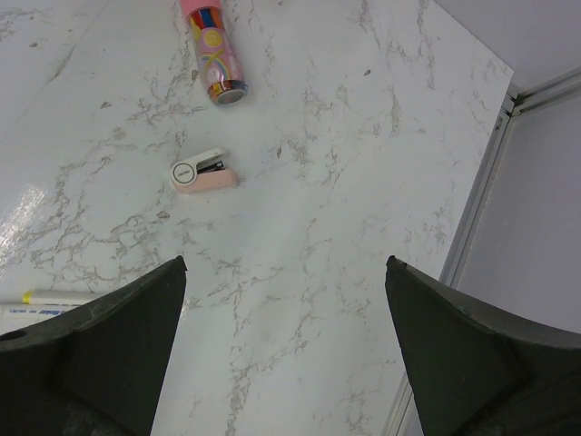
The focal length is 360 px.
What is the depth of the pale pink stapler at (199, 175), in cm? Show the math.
Physical size ≈ 5.6 cm
Edges: (173, 184), (224, 167)
Apparent size = √((224 − 173)² + (184 − 167)²) = 54 px
Distance from the camera = focal length × physical size ÷ apparent size = 360 × 5.6 ÷ 54 = 37.3 cm
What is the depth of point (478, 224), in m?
0.559
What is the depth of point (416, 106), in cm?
50.1
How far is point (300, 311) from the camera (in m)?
0.416
